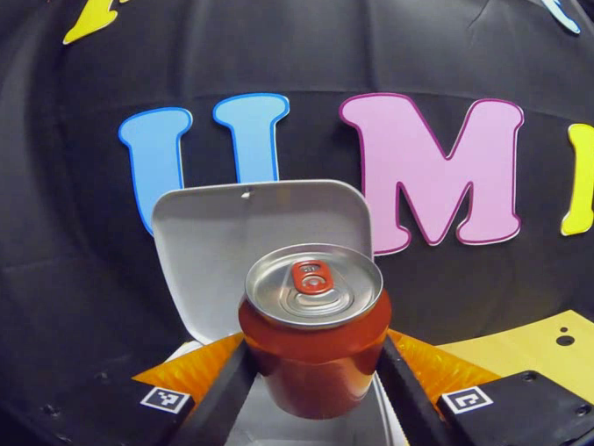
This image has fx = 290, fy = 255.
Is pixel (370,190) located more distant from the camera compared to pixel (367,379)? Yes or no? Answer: yes
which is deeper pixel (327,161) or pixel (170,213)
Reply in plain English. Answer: Looks like pixel (327,161).
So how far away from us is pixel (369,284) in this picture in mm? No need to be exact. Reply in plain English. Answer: 106 millimeters.
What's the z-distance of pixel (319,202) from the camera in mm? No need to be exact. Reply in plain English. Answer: It's about 216 millimeters away.
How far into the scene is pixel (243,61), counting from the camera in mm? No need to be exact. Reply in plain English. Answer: 399 millimeters or so.
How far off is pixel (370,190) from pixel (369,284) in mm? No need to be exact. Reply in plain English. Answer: Around 364 millimeters, point to point.
